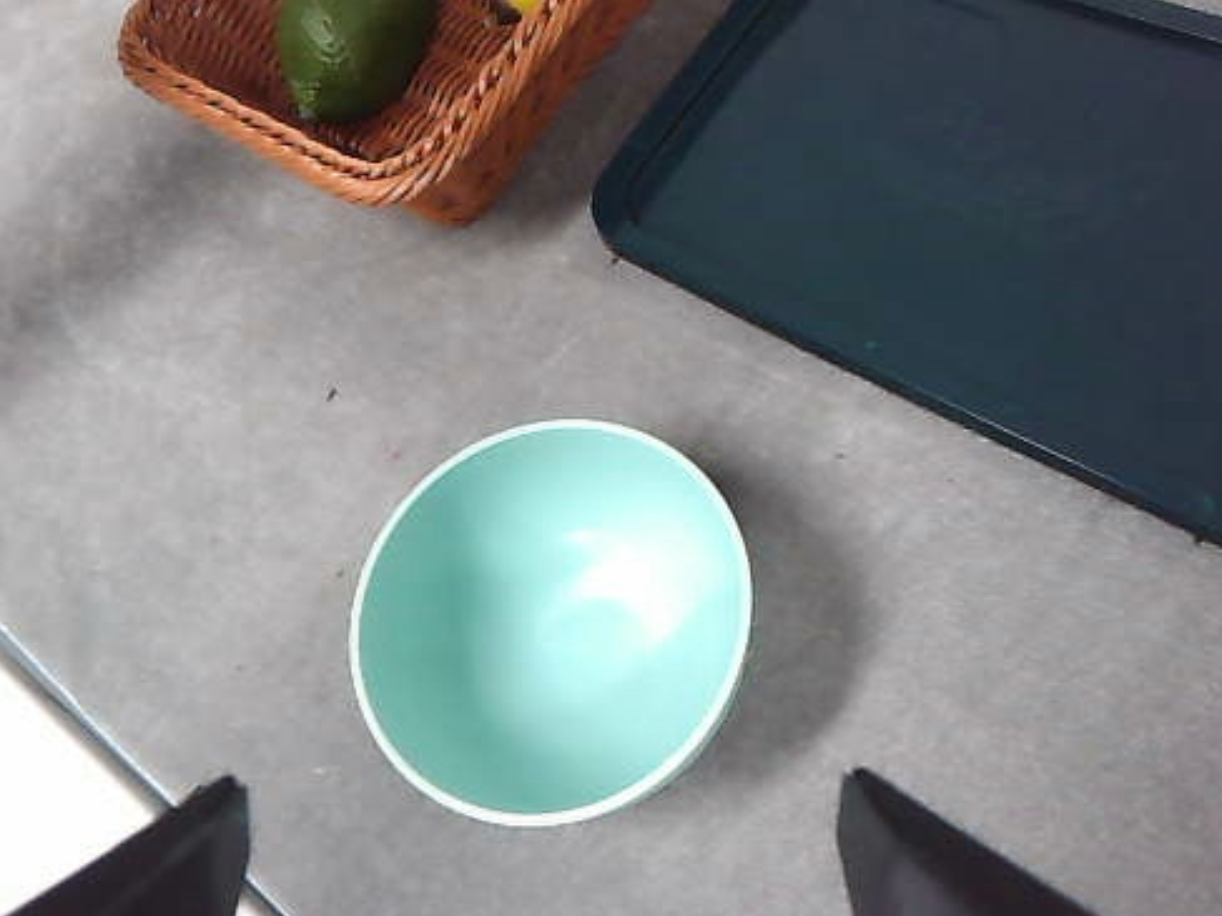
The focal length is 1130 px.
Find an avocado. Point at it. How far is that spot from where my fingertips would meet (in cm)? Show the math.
Where the fingertips would meet: at (550, 810), depth ≈ 12.3 cm
Avocado: at (352, 23), depth ≈ 43.9 cm
Ahead = object depth - fingertip depth = 43.9 - 12.3 = 31.6 cm
Right of the fingertips ≈ -7.4 cm
Down from the fingertips ≈ -22.9 cm
Straight-line distance = sqrt(ahead^2 + right^2 + down^2) = sqrt(31.6^2 + (-7.4)^2 + (-22.9)^2) = 39.7 cm
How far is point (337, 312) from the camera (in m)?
0.459
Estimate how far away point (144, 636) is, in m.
0.430
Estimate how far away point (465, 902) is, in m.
0.353
